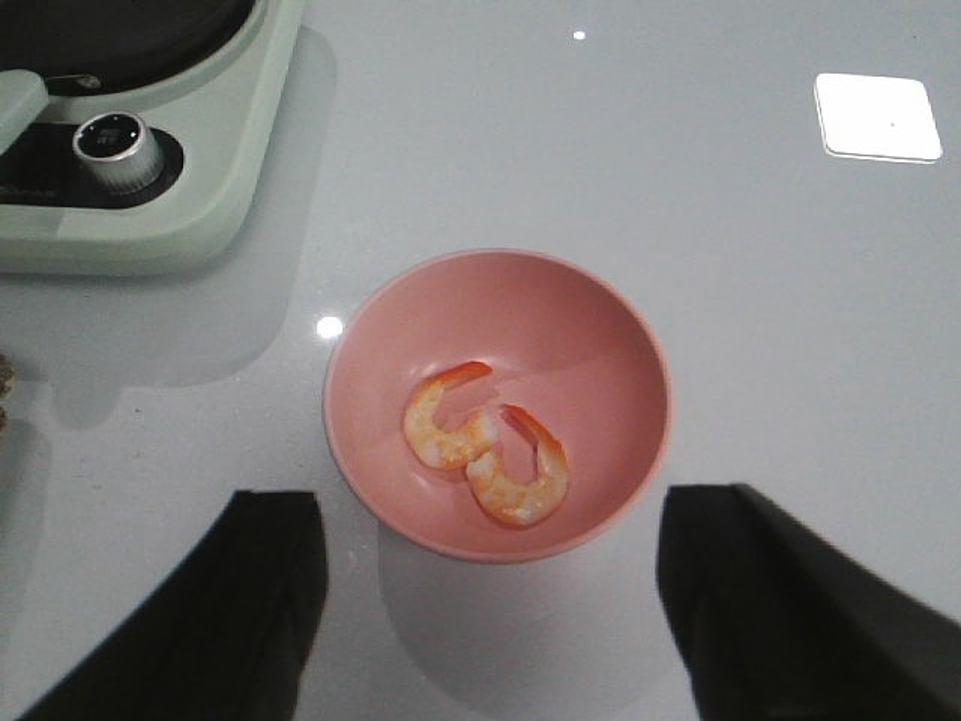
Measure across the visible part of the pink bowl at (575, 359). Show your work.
Real size ~ 13.3 cm
Opposite edges: (325, 405), (668, 405)
Size in the image = 668 - 325 = 343 px
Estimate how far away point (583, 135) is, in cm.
43.9
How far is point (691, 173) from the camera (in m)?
0.42
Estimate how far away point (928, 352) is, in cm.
36.2
